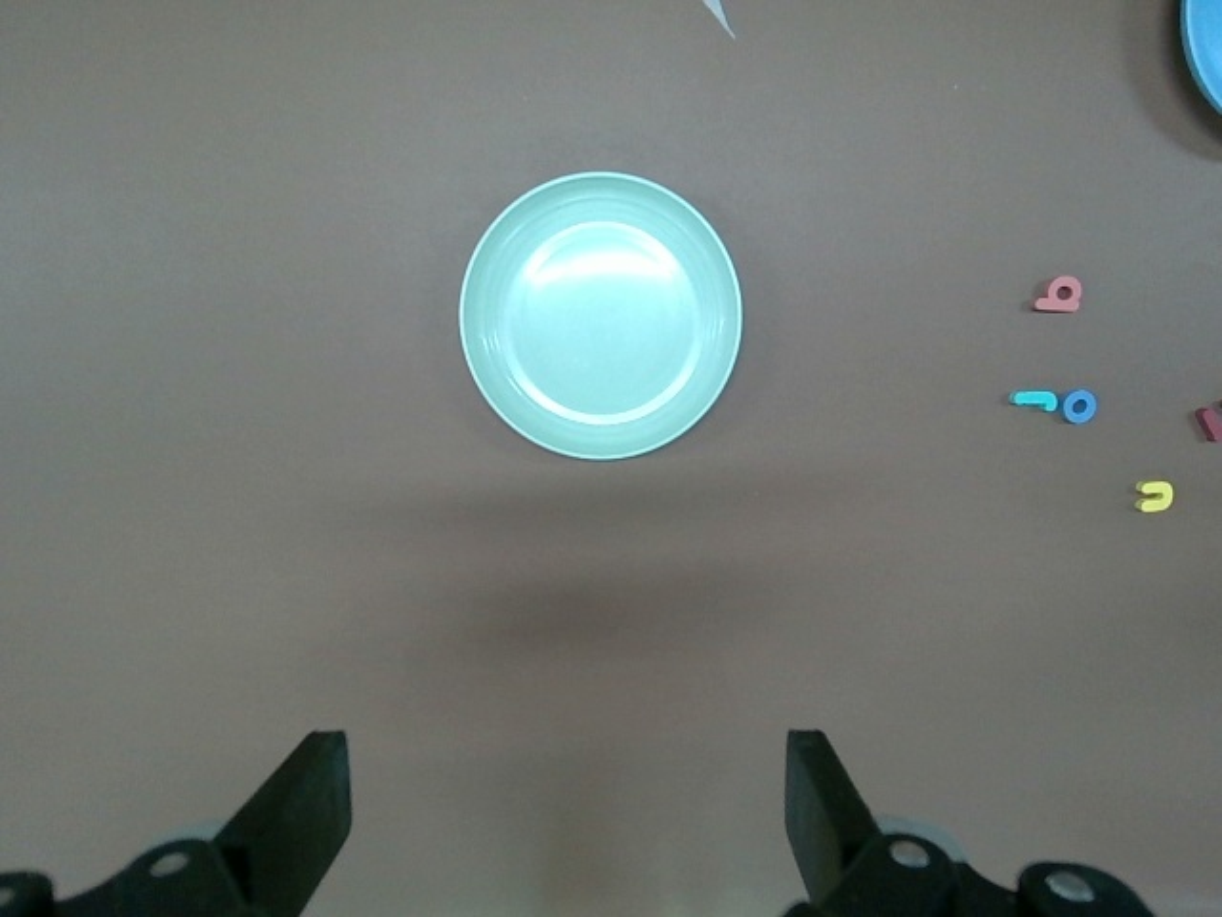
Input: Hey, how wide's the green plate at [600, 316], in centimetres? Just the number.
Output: 19.6
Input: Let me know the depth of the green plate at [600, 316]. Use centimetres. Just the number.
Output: 53.5
